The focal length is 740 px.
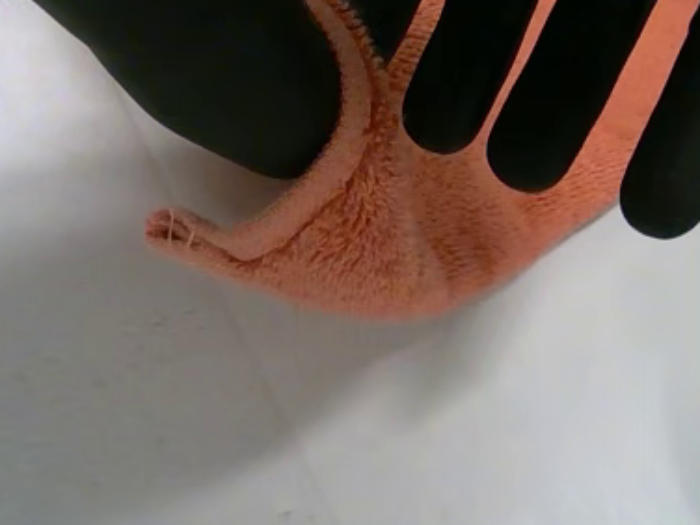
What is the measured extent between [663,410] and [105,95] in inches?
7.71

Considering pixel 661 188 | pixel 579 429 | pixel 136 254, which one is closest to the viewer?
pixel 661 188

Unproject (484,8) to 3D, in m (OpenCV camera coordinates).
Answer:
(0.024, -0.045, 0.126)

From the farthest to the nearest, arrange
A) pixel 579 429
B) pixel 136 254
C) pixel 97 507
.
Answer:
1. pixel 579 429
2. pixel 136 254
3. pixel 97 507

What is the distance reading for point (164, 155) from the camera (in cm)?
17.9

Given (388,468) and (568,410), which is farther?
(568,410)

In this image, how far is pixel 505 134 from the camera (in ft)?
0.42

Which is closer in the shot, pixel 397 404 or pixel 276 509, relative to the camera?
pixel 276 509

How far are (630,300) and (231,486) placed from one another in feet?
0.54

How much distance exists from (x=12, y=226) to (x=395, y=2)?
88 millimetres

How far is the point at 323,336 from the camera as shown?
0.593 ft

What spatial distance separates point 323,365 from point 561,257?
108 millimetres

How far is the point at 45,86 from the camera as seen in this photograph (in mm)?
172

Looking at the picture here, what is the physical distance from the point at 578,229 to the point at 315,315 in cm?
11.9

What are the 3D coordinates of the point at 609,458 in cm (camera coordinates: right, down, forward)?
(7.7, 5.9, 21.5)

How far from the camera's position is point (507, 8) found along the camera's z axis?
0.13m

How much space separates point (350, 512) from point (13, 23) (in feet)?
0.44

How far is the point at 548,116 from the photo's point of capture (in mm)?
125

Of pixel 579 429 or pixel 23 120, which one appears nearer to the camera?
pixel 23 120

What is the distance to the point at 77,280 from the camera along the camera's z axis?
0.510 feet

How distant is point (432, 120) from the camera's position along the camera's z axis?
13.3 centimetres

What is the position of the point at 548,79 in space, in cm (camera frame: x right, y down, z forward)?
(3.5, -3.2, 12.4)

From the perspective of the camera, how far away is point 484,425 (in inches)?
7.71
